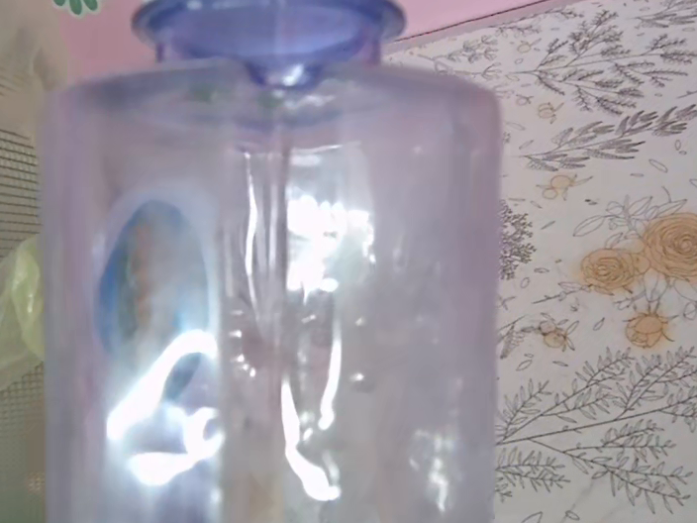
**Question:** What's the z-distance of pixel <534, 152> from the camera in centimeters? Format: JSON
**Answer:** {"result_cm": 46.1}

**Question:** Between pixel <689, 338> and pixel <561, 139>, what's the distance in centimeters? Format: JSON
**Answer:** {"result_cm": 15.1}

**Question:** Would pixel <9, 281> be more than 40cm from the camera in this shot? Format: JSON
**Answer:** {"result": false}

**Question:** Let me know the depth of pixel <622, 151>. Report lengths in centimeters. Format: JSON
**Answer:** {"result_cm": 44.6}

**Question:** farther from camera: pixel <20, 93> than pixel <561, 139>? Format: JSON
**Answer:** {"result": false}

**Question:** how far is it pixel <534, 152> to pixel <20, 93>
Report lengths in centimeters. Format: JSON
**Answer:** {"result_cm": 33.5}

